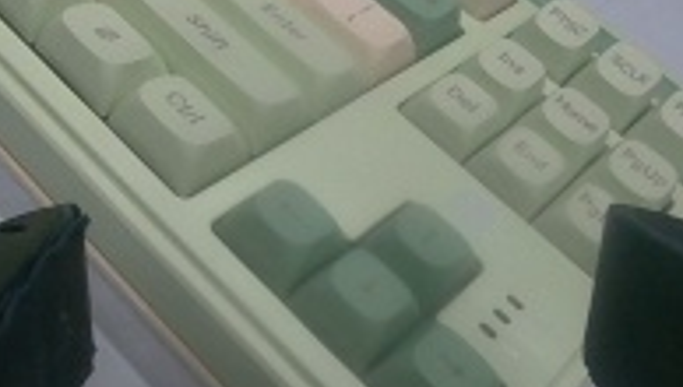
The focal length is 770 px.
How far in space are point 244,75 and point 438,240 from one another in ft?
0.166

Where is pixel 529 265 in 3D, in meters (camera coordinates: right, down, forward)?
(0.038, 0.015, 0.158)

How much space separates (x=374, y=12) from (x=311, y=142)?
0.042 meters

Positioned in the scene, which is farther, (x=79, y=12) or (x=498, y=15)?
(x=498, y=15)

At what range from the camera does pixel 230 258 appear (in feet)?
0.441

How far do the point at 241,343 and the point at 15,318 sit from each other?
2.30 inches

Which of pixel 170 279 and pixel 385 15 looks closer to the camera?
pixel 170 279

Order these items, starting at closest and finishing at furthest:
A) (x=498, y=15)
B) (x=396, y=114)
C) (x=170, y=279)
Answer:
(x=170, y=279) < (x=396, y=114) < (x=498, y=15)

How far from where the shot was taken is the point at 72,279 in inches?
3.57

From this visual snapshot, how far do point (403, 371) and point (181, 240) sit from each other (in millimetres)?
44

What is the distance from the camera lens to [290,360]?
12.7cm

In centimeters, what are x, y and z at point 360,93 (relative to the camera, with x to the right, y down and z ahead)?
(0.4, -2.2, 17.4)

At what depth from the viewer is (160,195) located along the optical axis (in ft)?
0.453

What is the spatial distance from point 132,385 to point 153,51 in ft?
0.214

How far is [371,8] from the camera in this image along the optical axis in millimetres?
183

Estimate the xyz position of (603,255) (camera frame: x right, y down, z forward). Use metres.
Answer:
(0.033, 0.008, 0.100)

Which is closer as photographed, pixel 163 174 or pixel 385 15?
pixel 163 174

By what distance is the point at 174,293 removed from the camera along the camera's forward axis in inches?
5.26

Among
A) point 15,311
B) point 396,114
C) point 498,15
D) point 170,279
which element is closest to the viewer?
point 15,311

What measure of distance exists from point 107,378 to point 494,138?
97 mm

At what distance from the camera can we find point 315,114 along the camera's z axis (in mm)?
163

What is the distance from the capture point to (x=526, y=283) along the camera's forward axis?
15.4 cm

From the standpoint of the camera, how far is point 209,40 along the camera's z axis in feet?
0.518
